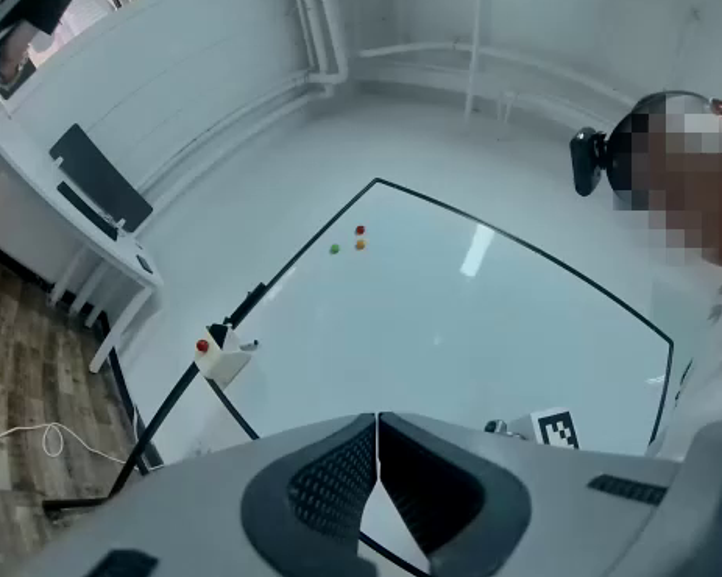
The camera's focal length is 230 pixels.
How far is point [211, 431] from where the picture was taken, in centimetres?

approximately 52.6 cm

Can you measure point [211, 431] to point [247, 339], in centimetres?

approximately 28.2 cm

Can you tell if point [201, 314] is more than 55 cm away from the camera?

yes

